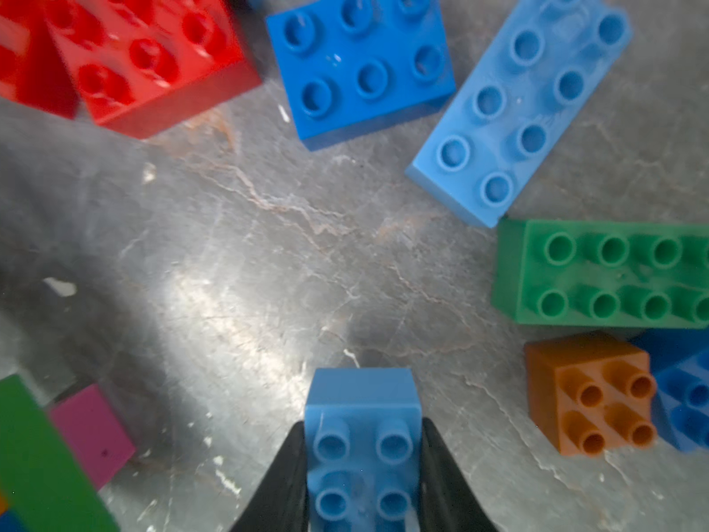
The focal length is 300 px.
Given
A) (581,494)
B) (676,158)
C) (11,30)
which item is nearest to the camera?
(11,30)

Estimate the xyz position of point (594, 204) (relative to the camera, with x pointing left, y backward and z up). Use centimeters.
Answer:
(-8.9, -10.8, 2.1)

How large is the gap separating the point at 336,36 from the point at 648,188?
121 millimetres

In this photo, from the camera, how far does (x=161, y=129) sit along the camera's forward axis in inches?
4.14

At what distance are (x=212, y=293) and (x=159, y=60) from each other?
2.77 inches

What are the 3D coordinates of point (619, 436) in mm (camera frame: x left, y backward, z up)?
(-92, -101, -55)

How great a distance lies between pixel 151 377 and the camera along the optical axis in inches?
4.78

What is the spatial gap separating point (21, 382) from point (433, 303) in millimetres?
144

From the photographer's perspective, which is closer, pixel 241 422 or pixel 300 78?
pixel 300 78

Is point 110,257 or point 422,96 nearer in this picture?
point 422,96

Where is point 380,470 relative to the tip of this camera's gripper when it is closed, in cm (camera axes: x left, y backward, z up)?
(-0.4, 1.5, -0.1)

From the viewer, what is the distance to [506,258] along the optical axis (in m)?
0.10

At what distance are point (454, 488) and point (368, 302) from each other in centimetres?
6.2

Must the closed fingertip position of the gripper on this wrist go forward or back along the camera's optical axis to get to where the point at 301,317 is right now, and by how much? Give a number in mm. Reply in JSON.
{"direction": "forward", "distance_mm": 21}

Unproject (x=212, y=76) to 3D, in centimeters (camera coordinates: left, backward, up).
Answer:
(4.2, -8.9, 5.2)

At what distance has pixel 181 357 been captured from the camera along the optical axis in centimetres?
12.0

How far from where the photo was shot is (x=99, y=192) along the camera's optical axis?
0.363 ft

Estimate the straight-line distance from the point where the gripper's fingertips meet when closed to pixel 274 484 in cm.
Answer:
3.4

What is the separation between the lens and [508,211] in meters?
0.11

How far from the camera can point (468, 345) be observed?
117mm

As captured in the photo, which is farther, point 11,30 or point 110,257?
point 110,257

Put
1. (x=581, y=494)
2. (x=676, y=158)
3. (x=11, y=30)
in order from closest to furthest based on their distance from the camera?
(x=11, y=30) < (x=676, y=158) < (x=581, y=494)

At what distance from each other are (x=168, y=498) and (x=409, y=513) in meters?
0.11

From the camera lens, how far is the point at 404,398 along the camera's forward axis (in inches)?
3.25

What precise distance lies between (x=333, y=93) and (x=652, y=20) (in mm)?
113

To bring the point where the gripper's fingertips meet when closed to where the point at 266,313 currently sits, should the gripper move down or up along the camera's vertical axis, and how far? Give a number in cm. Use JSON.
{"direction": "up", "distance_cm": 3.3}

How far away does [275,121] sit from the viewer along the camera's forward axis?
0.347ft
